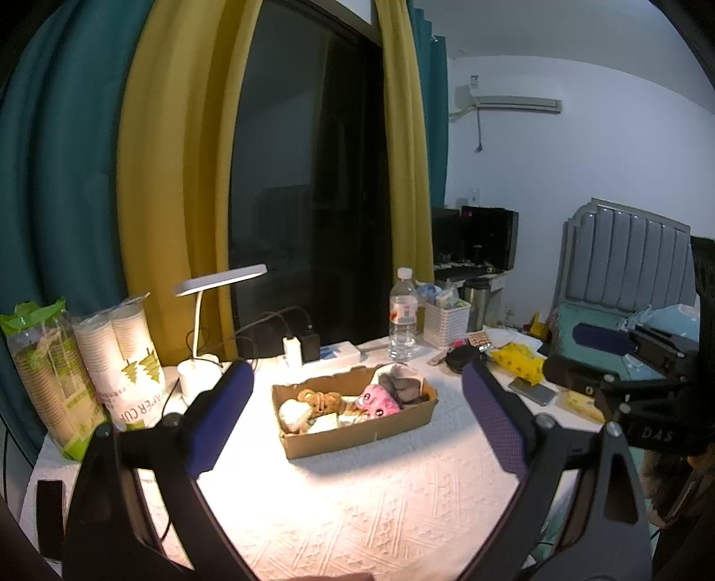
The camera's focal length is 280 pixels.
Work out how far the spot at pixel 376,451 is from the camera's viewpoint.
A. 171.3 cm
B. 37.8 cm
C. 80.5 cm
B
Distance, the spot at pixel 130,307 to the spot at pixel 376,451?
A. 47.0 cm
B. 7.9 cm
C. 14.3 cm
D. 25.9 cm
A
distance camera the spot at pixel 243,427
A. 168.6 cm
B. 343.1 cm
C. 40.7 cm
D. 82.9 cm
C
The spot at pixel 459,429 is how far from the spot at pixel 133,187?
A. 43.9 cm
B. 80.5 cm
C. 23.9 cm
B
Estimate the distance between the camera and the spot at pixel 133,187.
A. 26.7 cm
B. 41.2 cm
B
distance camera the spot at pixel 450,431
A. 124.4 cm
B. 23.5 cm
C. 71.4 cm
D. 41.0 cm
D
depth check: the spot at pixel 130,307 beyond the spot at pixel 459,429?
A. No
B. Yes
A
Judging from the image, how far is the spot at pixel 243,427 from the spot at pixel 450,431?
A. 36.2 cm
B. 25.1 cm
C. 52.0 cm
D. 74.9 cm
A
